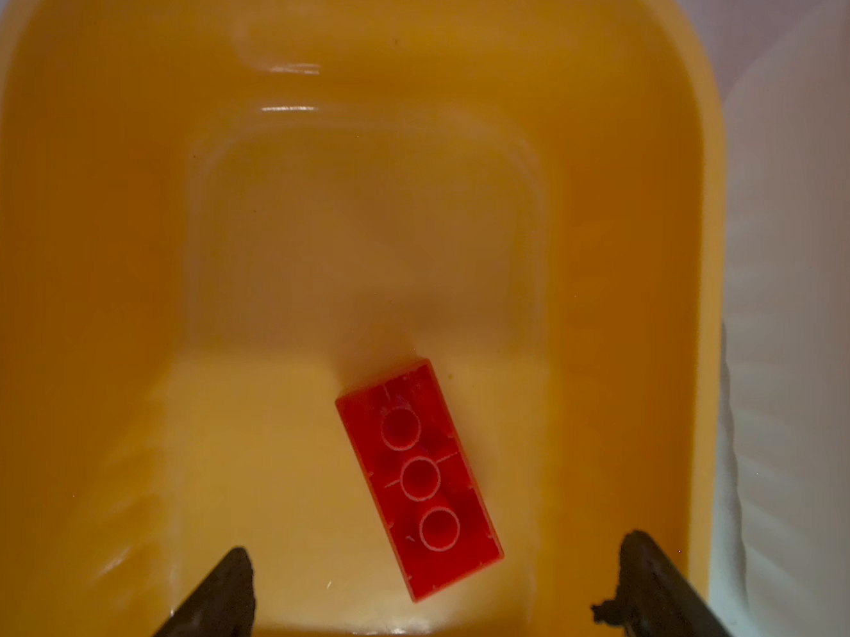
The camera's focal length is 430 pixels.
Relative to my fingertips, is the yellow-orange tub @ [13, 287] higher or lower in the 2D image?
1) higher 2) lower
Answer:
1
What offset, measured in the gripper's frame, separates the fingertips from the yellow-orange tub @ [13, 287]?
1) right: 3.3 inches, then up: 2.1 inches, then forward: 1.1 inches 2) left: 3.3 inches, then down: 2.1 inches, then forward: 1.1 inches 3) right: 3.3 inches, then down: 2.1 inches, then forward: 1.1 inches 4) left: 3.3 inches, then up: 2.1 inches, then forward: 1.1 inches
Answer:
4
